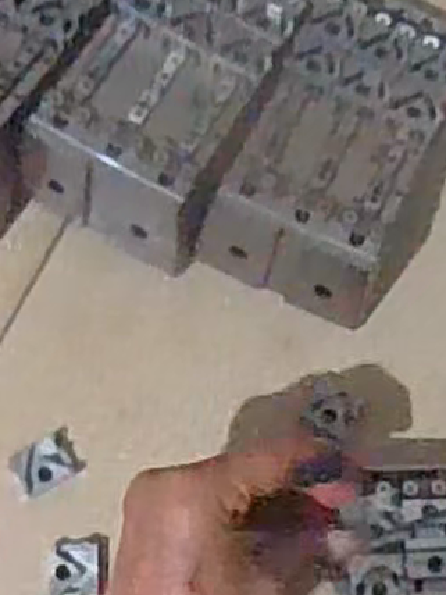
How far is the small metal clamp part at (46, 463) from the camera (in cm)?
49.7
